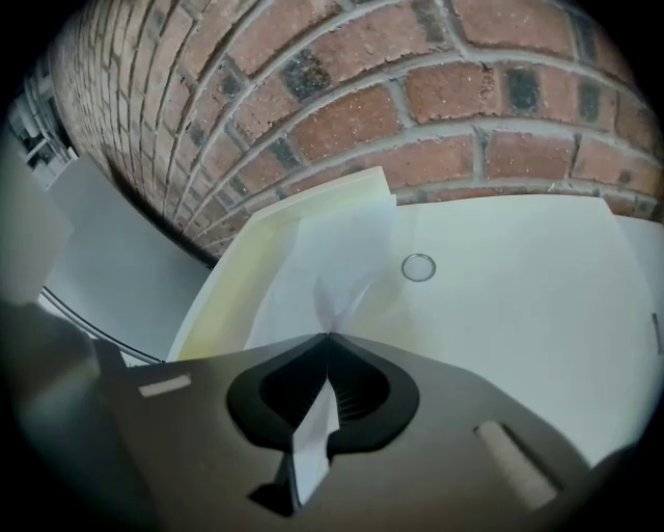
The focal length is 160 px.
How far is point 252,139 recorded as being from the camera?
154 mm

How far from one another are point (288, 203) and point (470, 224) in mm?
223

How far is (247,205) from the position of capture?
271 mm

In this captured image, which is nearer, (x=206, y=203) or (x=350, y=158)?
(x=350, y=158)

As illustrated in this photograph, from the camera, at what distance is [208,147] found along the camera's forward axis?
0.172 metres

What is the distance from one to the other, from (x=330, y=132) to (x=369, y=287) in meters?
0.157

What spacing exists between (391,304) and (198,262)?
0.830 meters

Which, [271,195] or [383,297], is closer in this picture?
[383,297]

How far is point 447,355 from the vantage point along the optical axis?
96mm

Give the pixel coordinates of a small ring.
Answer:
(418, 266)

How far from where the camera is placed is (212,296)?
0.593 ft

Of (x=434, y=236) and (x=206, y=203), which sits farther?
(x=206, y=203)

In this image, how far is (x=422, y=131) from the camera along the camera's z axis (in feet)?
0.339

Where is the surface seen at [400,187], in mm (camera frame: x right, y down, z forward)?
(78, -83, 159)

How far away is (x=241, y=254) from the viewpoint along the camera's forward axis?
8.79 inches

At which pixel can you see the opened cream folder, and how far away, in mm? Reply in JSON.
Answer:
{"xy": [224, 286], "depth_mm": 198}

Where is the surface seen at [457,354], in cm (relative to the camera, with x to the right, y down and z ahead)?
(9.9, 7.4, 9.3)

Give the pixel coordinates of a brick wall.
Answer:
(416, 94)

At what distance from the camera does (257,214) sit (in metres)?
0.260

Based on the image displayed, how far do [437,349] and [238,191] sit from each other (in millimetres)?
350
